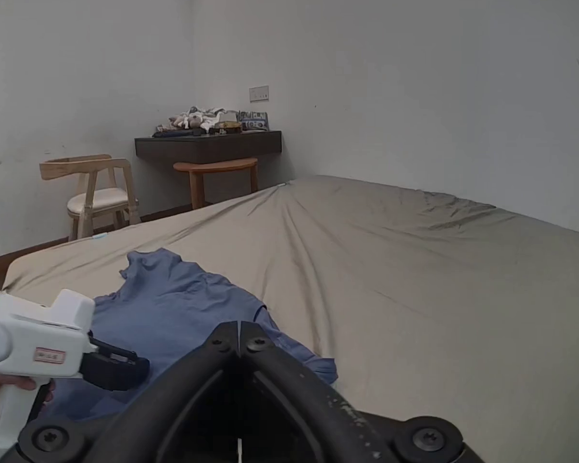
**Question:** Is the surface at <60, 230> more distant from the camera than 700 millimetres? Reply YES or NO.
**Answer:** YES

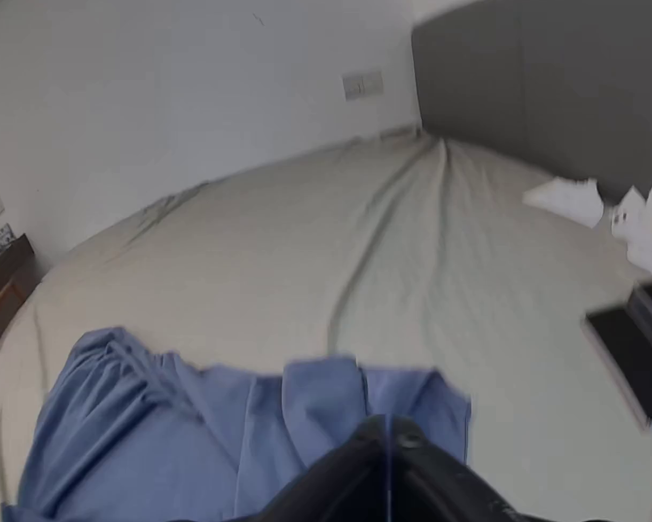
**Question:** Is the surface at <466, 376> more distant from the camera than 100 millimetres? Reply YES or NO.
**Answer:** YES

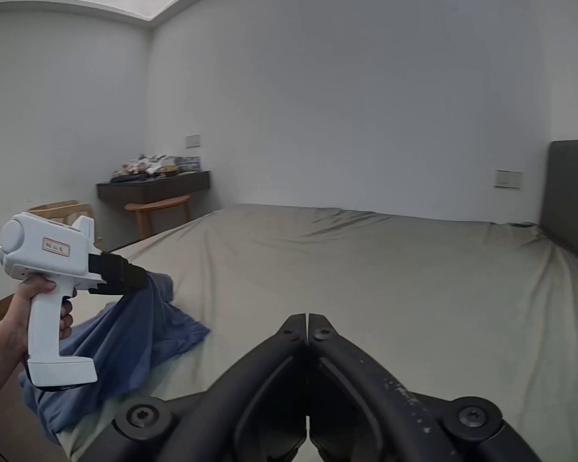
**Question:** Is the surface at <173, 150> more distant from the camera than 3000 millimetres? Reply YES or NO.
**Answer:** NO

